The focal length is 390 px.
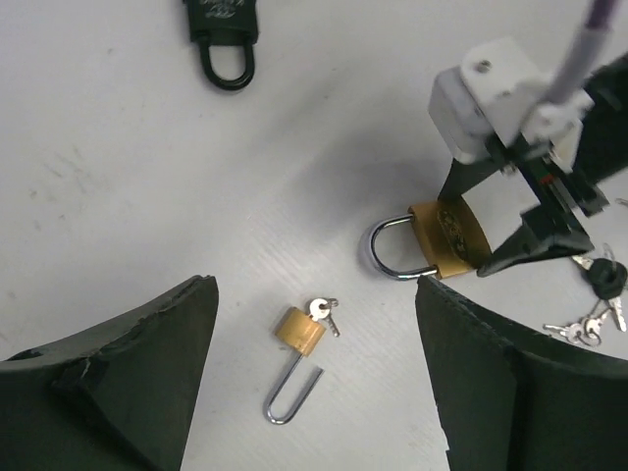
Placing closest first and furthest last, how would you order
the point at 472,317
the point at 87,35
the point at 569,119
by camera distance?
the point at 472,317 → the point at 569,119 → the point at 87,35

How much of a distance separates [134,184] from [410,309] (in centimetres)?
23.8

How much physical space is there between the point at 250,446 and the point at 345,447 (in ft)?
0.242

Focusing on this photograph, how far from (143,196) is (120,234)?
0.103ft

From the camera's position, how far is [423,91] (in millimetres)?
353

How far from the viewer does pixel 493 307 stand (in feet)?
1.139

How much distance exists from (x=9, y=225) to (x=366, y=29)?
32.2cm

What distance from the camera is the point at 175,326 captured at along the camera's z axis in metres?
0.109

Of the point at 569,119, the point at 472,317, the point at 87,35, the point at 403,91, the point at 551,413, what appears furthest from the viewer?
the point at 403,91

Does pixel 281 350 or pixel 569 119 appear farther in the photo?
pixel 281 350

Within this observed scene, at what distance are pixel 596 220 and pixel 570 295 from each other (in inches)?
3.42

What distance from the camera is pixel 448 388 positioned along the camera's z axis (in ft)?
0.364

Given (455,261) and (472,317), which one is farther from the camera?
(455,261)

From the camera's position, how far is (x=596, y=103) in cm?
20.6

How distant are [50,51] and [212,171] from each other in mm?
140

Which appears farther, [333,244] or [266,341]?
[333,244]

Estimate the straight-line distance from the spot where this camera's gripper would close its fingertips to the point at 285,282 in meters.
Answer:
0.152

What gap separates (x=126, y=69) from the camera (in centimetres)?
28.6

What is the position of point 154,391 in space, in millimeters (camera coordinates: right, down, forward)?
(-40, 38, 96)

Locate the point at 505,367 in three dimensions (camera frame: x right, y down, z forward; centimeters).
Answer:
(3.9, 2.6, 7.7)

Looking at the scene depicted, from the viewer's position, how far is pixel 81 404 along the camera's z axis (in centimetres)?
6.7

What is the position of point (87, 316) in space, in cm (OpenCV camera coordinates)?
(-15.5, 5.3, 26.1)

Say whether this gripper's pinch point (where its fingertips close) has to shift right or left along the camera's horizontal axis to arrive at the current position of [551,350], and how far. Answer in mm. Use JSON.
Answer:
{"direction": "right", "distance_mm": 48}

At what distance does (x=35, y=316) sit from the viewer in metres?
0.252

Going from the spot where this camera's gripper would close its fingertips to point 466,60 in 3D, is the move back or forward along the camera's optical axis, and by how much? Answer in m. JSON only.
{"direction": "forward", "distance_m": 0.028}

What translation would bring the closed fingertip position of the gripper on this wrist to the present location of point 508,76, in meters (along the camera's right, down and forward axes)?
(0.087, -0.091, 0.021)

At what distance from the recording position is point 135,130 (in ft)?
0.928
